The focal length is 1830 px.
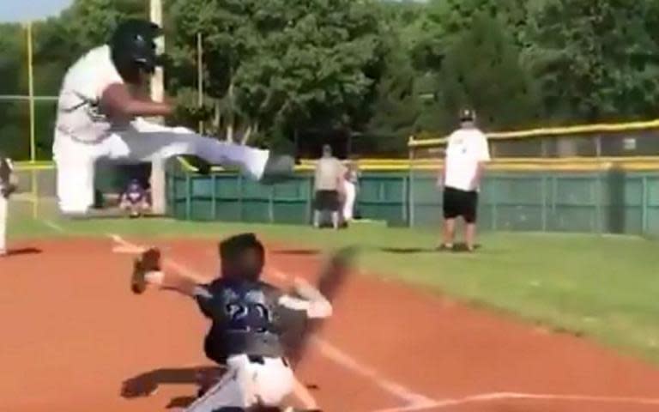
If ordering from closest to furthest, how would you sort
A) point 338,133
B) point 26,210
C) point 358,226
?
point 358,226 < point 26,210 < point 338,133

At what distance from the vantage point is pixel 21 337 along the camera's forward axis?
14406 millimetres

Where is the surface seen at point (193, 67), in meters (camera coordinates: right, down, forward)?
(-1.89, -1.93, 25.55)

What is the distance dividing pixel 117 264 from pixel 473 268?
14.9 feet

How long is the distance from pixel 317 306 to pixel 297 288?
204mm

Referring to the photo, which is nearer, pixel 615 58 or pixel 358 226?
pixel 358 226

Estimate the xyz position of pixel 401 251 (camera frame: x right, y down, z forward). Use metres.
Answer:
(0.90, 0.57, 23.06)

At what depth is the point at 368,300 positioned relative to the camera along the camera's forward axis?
1653cm

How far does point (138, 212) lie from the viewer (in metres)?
39.4

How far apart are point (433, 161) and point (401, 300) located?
1905 centimetres

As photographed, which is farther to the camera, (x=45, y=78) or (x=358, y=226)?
(x=358, y=226)

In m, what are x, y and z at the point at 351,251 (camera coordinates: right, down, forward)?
(0.13, 0.26, 10.61)

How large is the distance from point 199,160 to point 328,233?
20700mm

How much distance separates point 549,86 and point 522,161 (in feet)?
121

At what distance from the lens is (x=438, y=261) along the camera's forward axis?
20.7m

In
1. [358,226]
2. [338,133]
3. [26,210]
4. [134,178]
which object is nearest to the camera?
[134,178]

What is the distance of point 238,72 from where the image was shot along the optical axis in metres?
54.4

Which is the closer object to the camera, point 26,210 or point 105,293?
point 105,293

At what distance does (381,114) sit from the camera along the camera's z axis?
254 feet

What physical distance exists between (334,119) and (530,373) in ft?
195

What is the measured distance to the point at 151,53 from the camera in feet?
28.6

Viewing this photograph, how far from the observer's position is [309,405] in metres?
9.03

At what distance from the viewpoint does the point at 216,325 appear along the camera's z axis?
30.0ft
